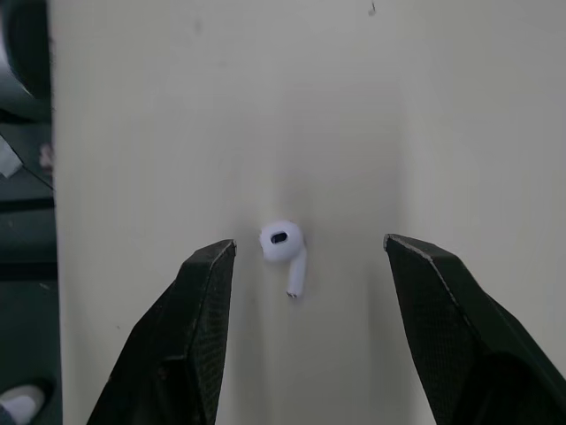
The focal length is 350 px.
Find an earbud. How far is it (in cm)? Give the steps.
Position in the image: (281, 241)
Opposite edges: (277, 222), (295, 296)
Size in pixels = sqrt((295 - 277)**2 + (296 - 222)**2) = 76 px
Physical size ~ 3.1 cm
Distance = focal length * physical size / size in pixels = 350 * 3.1 / 76 = 14.3 cm
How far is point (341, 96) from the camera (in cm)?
13.6
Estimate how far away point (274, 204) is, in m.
0.139
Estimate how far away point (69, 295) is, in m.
0.142
